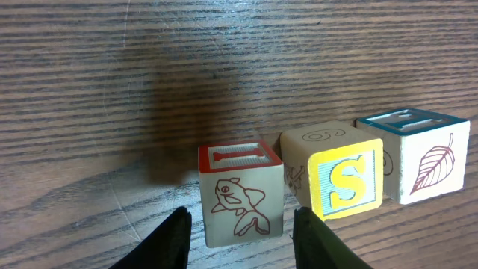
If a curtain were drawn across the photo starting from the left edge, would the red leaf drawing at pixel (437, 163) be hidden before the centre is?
no
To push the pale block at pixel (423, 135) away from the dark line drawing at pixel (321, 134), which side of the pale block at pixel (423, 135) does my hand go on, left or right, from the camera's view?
left
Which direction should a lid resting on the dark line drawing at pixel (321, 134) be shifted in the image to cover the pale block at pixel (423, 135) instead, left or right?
right
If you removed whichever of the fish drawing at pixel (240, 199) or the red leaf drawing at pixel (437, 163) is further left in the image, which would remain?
the red leaf drawing
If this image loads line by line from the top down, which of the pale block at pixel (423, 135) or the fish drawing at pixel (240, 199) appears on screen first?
the pale block
